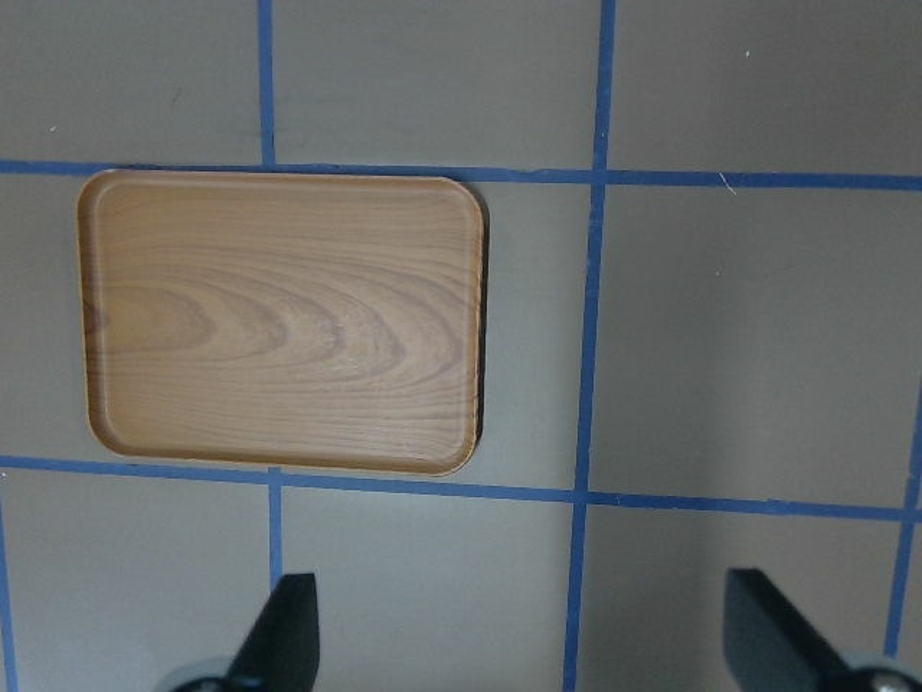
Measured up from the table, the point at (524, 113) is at 0.0 inches.
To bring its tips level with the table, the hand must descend 13.6 inches.
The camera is 19.5 inches above the table.
